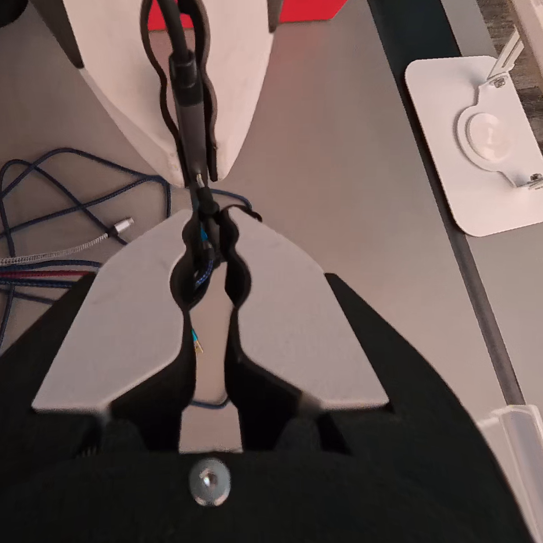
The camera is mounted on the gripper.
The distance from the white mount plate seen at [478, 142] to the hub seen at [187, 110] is 17.7 in.
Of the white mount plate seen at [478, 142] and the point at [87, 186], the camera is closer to the point at [87, 186].
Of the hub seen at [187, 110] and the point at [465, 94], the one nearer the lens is the hub seen at [187, 110].
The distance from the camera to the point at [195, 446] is 11.9 in.
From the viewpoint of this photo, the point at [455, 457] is 2.6 in away.
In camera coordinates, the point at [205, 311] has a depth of 12.5 in.
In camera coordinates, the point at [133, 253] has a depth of 3.9 in.
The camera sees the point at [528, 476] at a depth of 12.3 in.
